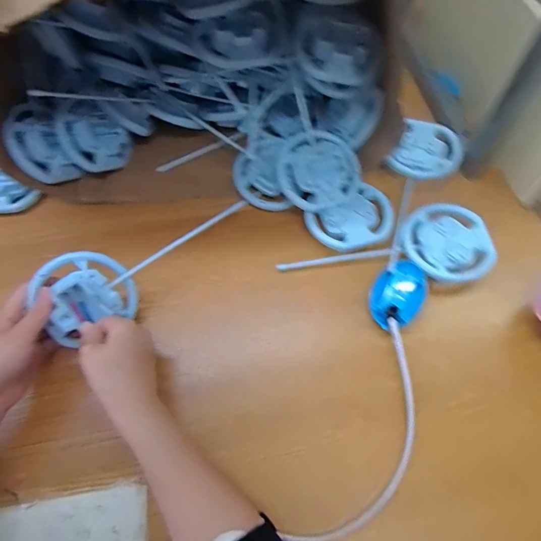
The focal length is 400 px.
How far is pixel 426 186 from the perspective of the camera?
1.704 feet

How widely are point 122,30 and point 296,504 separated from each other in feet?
1.758

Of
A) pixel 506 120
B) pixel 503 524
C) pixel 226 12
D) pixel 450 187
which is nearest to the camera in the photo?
pixel 503 524

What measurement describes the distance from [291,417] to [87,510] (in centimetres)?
20.9

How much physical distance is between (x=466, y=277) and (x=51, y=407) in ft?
1.542

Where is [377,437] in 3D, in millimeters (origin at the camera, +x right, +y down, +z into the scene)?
(105, 163, 394)

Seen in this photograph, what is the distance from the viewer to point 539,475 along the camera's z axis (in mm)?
378

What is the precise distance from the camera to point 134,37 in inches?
18.57

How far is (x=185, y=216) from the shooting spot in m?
0.523

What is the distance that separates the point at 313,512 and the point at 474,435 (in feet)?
0.570

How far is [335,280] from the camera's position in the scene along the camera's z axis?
1.544 feet

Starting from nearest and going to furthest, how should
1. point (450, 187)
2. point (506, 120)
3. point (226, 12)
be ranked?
point (226, 12), point (506, 120), point (450, 187)

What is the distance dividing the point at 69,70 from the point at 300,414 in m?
0.504

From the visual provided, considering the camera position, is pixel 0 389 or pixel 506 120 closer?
pixel 0 389

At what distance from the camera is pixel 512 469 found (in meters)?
0.381

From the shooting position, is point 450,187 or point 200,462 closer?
point 200,462

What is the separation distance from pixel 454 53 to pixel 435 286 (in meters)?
0.527

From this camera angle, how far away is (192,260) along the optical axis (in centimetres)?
48.8

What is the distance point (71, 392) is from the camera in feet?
1.412

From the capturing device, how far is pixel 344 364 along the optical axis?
0.430 metres

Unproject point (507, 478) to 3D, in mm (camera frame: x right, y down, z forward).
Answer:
(222, 195, 379)

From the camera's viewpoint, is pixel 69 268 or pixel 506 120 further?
pixel 506 120

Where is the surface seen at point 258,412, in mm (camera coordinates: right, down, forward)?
(-12, 146, 417)
